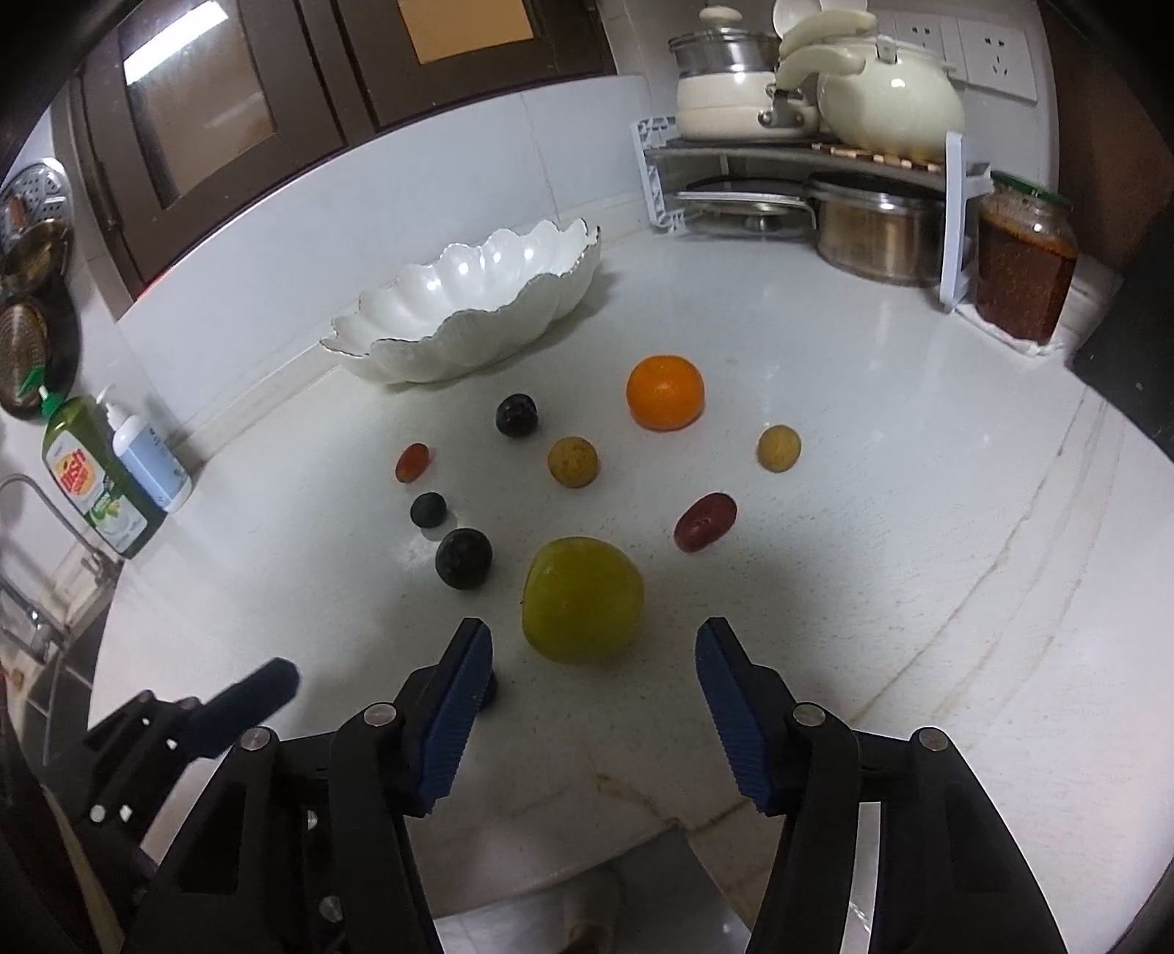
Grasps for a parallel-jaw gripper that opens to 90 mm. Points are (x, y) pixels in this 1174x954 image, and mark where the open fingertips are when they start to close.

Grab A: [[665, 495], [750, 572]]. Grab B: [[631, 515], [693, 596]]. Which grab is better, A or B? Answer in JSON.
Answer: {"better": "A", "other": "misses"}

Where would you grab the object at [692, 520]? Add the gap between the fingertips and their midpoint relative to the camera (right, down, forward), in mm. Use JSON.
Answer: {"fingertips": [[685, 501], [729, 558]], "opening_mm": 39, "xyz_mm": [50, 11, 199]}

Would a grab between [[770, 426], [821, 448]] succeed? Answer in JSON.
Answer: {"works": false, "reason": "slips"}

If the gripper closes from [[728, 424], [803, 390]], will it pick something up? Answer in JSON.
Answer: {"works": false, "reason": "misses"}

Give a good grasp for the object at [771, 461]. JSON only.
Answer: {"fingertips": [[754, 443], [806, 467]]}

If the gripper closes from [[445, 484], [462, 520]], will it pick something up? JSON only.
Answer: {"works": false, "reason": "slips"}

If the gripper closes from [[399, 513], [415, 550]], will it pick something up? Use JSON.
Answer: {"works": false, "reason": "slips"}

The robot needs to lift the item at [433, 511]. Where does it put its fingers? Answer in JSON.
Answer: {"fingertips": [[402, 520], [462, 510]]}

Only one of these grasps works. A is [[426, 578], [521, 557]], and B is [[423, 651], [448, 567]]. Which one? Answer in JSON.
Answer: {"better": "A", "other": "finger_hits_object"}

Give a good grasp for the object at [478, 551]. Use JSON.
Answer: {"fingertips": [[431, 600], [512, 537]]}

